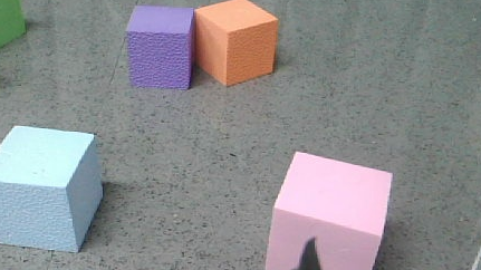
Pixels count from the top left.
For my lab report, what is the width of the purple cube seen at (160, 31) (cm)? That'd be about 6.2 centimeters.
